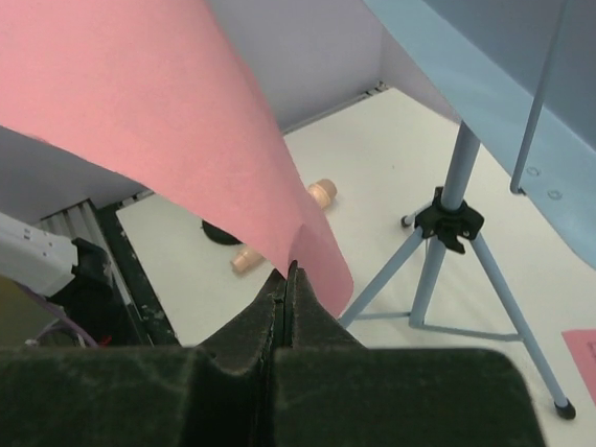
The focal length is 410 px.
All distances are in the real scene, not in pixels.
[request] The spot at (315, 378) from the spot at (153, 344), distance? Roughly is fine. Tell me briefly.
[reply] Around 673 mm, point to point.
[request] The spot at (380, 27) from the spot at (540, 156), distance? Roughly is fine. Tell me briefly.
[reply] Around 908 mm, point to point.
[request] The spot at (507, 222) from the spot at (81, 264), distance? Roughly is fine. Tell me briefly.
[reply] Around 666 mm, point to point.
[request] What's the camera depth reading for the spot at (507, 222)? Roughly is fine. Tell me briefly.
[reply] That's 702 mm.
